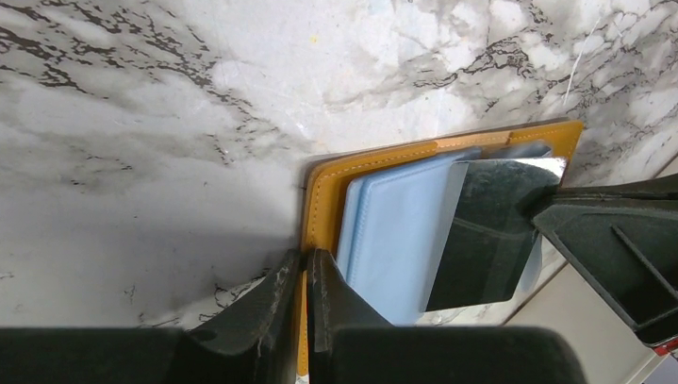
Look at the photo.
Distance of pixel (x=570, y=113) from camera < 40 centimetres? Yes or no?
Yes
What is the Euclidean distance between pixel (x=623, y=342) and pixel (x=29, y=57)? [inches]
13.8 inches
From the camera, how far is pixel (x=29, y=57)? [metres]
0.080 metres
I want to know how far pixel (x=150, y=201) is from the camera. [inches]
4.3 inches
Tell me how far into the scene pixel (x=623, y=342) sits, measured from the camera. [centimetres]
27.9 centimetres
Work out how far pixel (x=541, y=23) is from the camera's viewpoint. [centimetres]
16.5 centimetres
